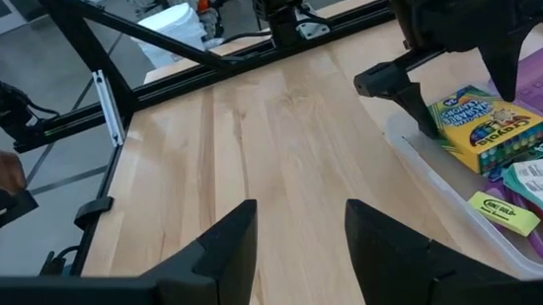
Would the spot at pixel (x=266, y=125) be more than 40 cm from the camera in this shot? Yes.
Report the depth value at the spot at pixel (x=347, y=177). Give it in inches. Approximately 15.0 in.
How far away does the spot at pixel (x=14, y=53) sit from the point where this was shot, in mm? Approximately 4466 mm.
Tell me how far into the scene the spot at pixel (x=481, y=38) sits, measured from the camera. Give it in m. Approximately 0.264 m.
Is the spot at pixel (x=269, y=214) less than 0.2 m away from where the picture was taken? No.
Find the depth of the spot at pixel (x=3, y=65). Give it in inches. Approximately 165.7 in.
